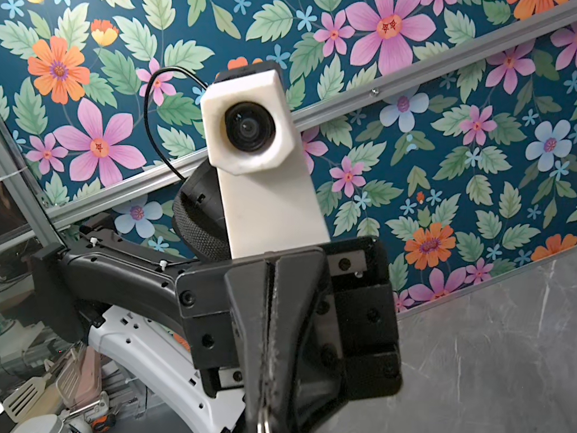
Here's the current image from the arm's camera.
Out of point (256,376) and point (276,197), closest to the camera is point (256,376).
Straight-line distance, point (276,197) to point (479,305): 621 mm.
Looking through the camera, point (566,381) is about 501 mm away.
The depth of point (15,20) is 561 mm.
The distance from the camera to point (473,6) is 649 mm.
